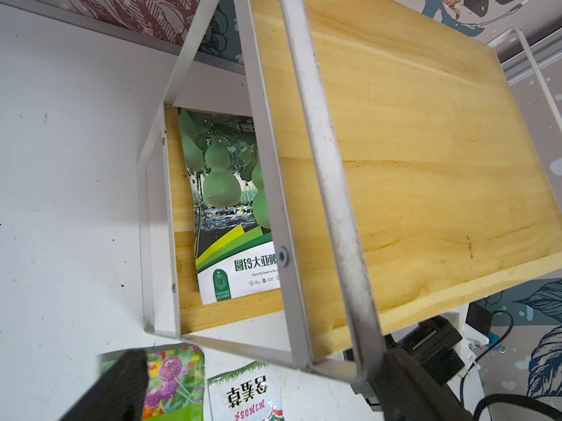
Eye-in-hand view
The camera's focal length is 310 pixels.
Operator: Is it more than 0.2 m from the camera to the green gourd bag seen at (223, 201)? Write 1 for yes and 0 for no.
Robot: 1
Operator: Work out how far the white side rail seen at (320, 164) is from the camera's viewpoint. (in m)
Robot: I'd say 0.11 m.
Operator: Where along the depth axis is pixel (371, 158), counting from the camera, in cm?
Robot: That's 17 cm.
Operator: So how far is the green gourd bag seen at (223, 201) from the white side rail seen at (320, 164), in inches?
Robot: Just about 8 in.
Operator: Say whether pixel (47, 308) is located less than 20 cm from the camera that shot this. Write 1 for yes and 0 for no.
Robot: 0
